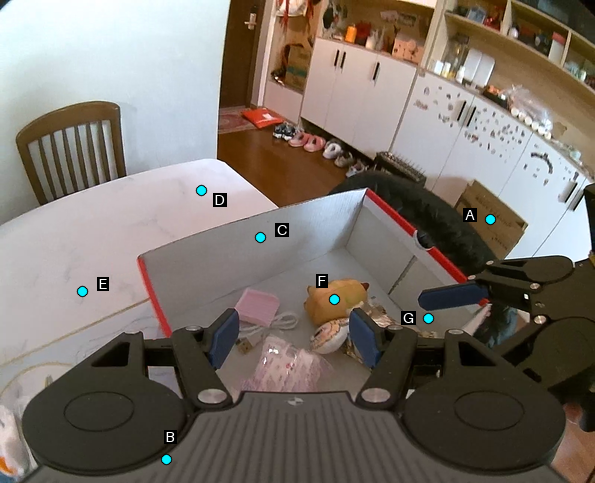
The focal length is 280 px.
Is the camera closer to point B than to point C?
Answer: Yes.
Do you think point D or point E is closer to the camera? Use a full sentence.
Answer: Between point D and point E, the lens is nearest to point E.
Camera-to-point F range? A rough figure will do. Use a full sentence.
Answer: The estimated depth of point F from the camera is 11in.
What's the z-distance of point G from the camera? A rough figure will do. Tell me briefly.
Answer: The image puts point G at a depth of 12in.
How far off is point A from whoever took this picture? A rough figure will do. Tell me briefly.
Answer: From the lens, point A is about 50in away.
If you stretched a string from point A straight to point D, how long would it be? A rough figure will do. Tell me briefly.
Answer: Point A and point D are 59in apart.
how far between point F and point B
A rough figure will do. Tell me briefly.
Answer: Between point F and point B, the distance is 10in.
